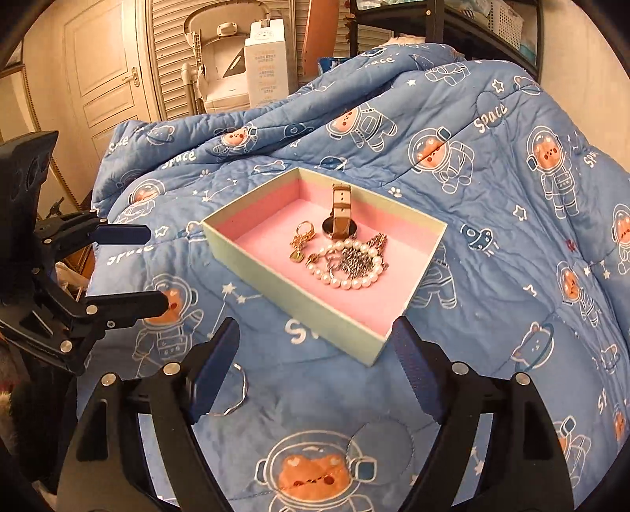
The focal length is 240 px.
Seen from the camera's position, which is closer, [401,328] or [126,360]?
[401,328]

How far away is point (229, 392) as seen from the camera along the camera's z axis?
6.04 inches

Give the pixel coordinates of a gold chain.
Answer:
[300, 241]

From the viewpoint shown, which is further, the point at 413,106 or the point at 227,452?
the point at 413,106

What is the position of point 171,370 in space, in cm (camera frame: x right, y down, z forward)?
(-5.1, 4.2, 6.9)

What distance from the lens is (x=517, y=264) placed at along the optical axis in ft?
0.75

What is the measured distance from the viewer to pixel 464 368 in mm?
68

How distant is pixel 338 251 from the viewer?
25.2cm

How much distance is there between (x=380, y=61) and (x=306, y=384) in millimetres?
499

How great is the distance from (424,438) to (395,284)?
5.78 inches

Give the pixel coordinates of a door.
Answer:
(106,79)

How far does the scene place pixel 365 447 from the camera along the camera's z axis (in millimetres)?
127

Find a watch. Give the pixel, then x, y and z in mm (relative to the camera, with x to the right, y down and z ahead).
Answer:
(339, 220), at (24, -33, 233)

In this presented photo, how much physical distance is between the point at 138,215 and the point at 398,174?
0.40 meters

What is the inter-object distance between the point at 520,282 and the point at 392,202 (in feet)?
0.62

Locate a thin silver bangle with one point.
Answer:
[238, 394]

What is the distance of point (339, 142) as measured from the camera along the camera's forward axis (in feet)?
1.18

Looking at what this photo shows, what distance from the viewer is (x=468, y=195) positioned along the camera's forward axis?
289 millimetres

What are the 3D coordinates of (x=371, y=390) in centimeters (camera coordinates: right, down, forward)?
(4.2, 10.1, 15.6)

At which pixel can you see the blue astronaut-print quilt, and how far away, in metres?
(512,275), 0.221 metres

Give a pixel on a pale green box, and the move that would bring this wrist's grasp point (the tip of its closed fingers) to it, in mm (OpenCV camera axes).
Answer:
(272,282), offset (-33, -15, 54)

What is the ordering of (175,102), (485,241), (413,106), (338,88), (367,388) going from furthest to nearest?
(175,102) > (338,88) > (413,106) > (485,241) > (367,388)

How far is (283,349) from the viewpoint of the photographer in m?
0.18
